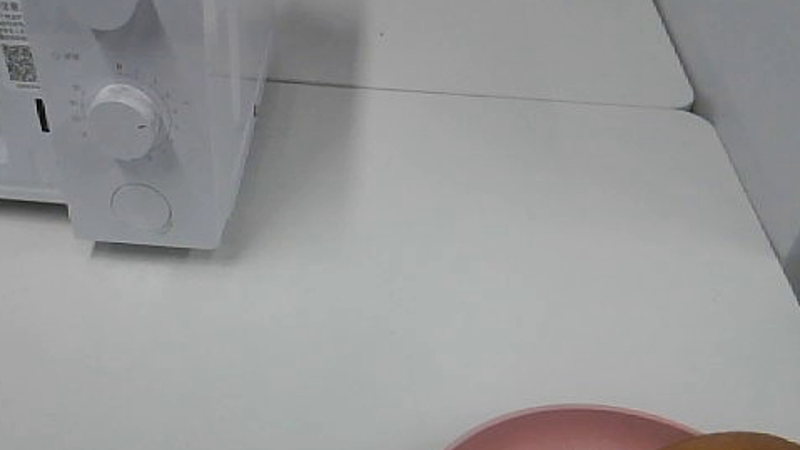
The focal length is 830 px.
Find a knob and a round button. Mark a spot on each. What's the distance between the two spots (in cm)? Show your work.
Knob: at (124, 114), depth ≈ 44.1 cm
Round button: at (139, 204), depth ≈ 50.1 cm
Difference in the image plane ≈ 3.7 cm
Depth difference = 50.1 - 44.1 = 6.0 cm
Distance = √(difference in the image plane² + depth difference²) = √(3.7² + 6.0²) = 7.0 cm
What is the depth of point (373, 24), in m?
0.775
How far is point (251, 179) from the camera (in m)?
0.601
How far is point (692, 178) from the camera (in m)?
0.623
